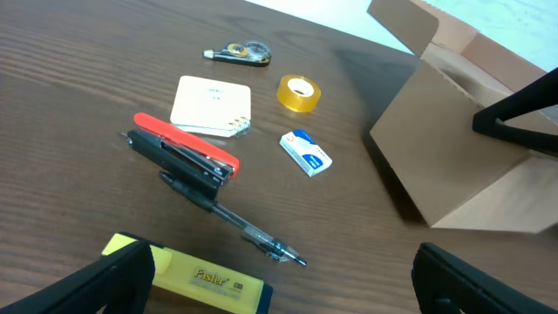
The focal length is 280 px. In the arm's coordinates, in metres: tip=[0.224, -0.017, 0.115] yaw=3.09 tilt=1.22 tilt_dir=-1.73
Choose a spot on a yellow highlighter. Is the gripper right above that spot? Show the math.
Yellow highlighter: pixel (214, 284)
Going straight down, the gripper lands: below the image
Offset right in the image ≈ -0.010 m
Offset up in the image ≈ 0.026 m
Image right, in the arm's axes = (cos(yaw), sin(yaw)) = (cos(3.09), sin(3.09)) = (-0.999, 0.052)
Image up, in the arm's axes = (-sin(yaw), cos(yaw)) = (-0.052, -0.999)
Move = offset right × image right + offset up × image up = -0.010 × (-0.999, 0.052) + 0.026 × (-0.052, -0.999) = (0.009, -0.026) m
Target = tip + move = (0.224, -0.017) + (0.009, -0.026) = (0.233, -0.043) m
Length of the move = √(0.009² + (-0.026)²) = 0.028 m
Lined up (within 0.02 m)? 0.028 ≥ 0.02, so no
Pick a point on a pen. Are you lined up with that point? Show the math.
Pen: pixel (268, 243)
Going straight down, the gripper lands: below the image
Offset right in the image ≈ 0.027 m
Offset up in the image ≈ 0.063 m
Image right, in the arm's axes = (cos(yaw), sin(yaw)) = (cos(3.09), sin(3.09)) = (-0.999, 0.052)
Image up, in the arm's axes = (-sin(yaw), cos(yaw)) = (-0.052, -0.999)
Move = offset right × image right + offset up × image up = 0.027 × (-0.999, 0.052) + 0.063 × (-0.052, -0.999) = (-0.030, -0.062) m
Target = tip + move = (0.224, -0.017) + (-0.030, -0.062) = (0.194, -0.079) m
Length of the move = √((-0.030)² + (-0.062)²) = 0.069 m
Lined up (within 0.02 m)? 0.069 ≥ 0.02, so no
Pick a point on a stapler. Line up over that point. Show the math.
Stapler: pixel (198, 162)
Going straight down, the gripper lands: below the image
Offset right in the image ≈ -0.041 m
Offset up in the image ≈ 0.120 m
Image right, in the arm's axes = (cos(yaw), sin(yaw)) = (cos(3.09), sin(3.09)) = (-0.999, 0.052)
Image up, in the arm's axes = (-sin(yaw), cos(yaw)) = (-0.052, -0.999)
Move = offset right × image right + offset up × image up = -0.041 × (-0.999, 0.052) + 0.120 × (-0.052, -0.999) = (0.035, -0.122) m
Target = tip + move = (0.224, -0.017) + (0.035, -0.122) = (0.259, -0.139) m
Length of the move = √(0.035² + (-0.122)²) = 0.127 m
Already lined up (within 0.02 m)? 0.127 ≥ 0.02, so no
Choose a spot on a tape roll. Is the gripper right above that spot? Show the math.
Tape roll: pixel (299, 92)
Going straight down, the gripper lands: below the image
Offset right in the image ≈ 0.055 m
Offset up in the image ≈ 0.264 m
Image right, in the arm's axes = (cos(yaw), sin(yaw)) = (cos(3.09), sin(3.09)) = (-0.999, 0.052)
Image up, in the arm's axes = (-sin(yaw), cos(yaw)) = (-0.052, -0.999)
Move = offset right × image right + offset up × image up = 0.055 × (-0.999, 0.052) + 0.264 × (-0.052, -0.999) = (-0.069, -0.261) m
Target = tip + move = (0.224, -0.017) + (-0.069, -0.261) = (0.155, -0.278) m
Length of the move = √((-0.069)² + (-0.261)²) = 0.270 m
Lined up (within 0.02 m)? 0.270 ≥ 0.02, so no
